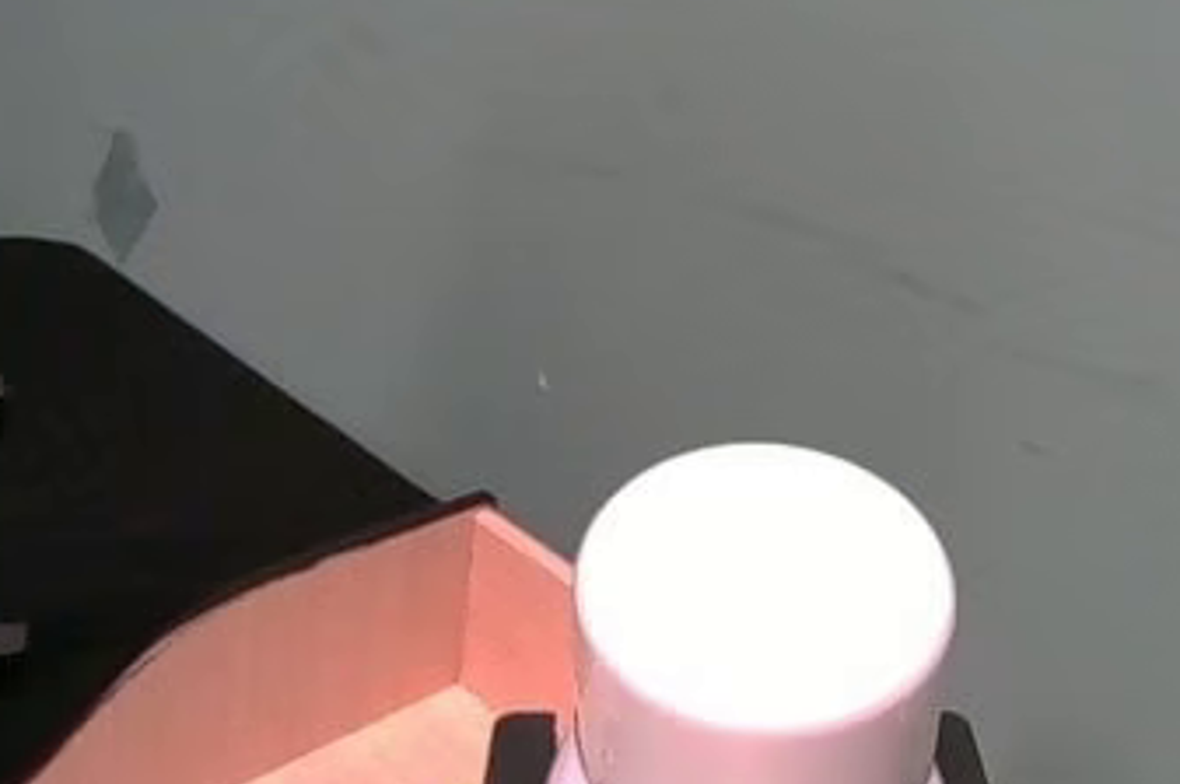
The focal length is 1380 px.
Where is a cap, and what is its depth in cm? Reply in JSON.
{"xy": [765, 593], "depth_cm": 12.2}
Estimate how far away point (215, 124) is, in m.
0.68
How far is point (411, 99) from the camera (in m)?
0.57
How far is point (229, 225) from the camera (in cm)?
69.2
